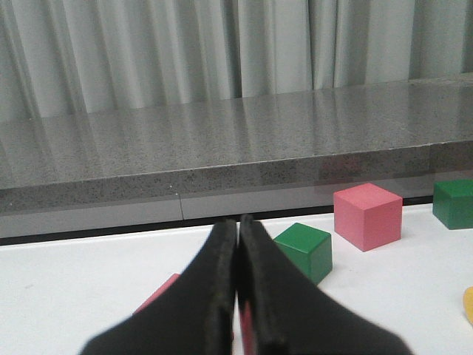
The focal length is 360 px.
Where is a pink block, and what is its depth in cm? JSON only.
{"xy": [366, 210], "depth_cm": 44.8}
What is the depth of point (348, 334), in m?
0.060
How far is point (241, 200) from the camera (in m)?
0.571
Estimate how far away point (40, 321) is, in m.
0.412
